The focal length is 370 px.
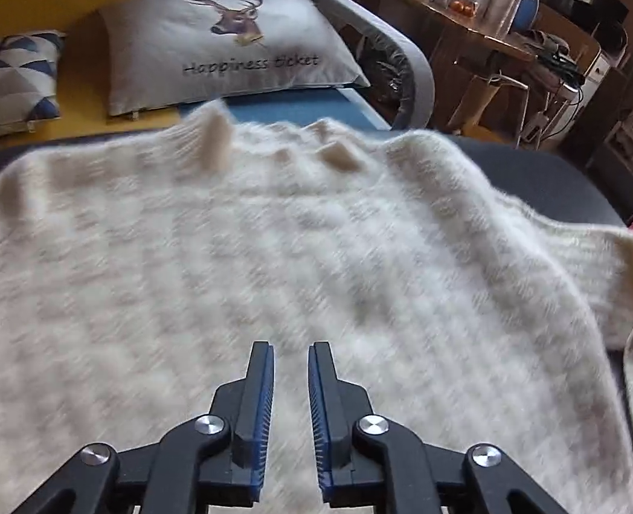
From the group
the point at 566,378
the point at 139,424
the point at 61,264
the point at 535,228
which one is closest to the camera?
the point at 139,424

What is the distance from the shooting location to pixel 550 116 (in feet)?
5.441

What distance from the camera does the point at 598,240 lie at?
326 mm

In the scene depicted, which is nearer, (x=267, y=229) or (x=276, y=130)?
(x=267, y=229)

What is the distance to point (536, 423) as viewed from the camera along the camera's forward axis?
16.8cm

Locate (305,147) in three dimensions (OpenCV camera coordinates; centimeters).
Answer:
(-0.7, -7.4, 24.4)

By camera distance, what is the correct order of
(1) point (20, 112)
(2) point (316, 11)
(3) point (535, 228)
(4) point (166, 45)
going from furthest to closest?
(2) point (316, 11), (4) point (166, 45), (1) point (20, 112), (3) point (535, 228)

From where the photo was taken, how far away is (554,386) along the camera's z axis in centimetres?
18.8

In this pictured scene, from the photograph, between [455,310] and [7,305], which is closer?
[7,305]

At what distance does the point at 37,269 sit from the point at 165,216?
0.234 feet

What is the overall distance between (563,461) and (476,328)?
0.335 ft

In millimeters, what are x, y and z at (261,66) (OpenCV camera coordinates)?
(-102, -367, 641)

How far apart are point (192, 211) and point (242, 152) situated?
0.190 ft

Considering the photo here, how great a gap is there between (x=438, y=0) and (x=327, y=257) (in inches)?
49.64

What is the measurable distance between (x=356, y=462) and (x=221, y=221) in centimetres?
14.5

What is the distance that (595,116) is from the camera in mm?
1841

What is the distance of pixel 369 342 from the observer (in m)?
0.173

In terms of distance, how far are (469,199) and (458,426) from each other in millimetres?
179

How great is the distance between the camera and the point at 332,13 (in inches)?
29.86

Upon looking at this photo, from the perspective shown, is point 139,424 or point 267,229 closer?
point 139,424

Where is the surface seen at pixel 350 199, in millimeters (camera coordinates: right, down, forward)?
(22, -36, 230)

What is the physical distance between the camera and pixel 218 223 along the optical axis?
18.6 centimetres

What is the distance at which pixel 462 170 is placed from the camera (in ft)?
0.945
